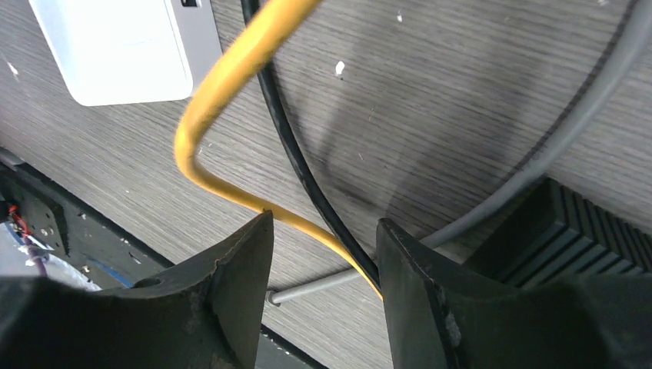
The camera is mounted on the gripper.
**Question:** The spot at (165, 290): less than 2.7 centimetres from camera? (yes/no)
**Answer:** No

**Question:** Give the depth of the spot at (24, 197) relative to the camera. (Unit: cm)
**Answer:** Roughly 32.8 centimetres from the viewpoint.

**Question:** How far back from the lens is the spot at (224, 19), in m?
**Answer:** Roughly 0.148 metres.

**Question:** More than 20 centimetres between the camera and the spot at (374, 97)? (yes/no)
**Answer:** No

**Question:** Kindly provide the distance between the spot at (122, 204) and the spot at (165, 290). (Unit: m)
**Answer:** Close to 0.237 metres.

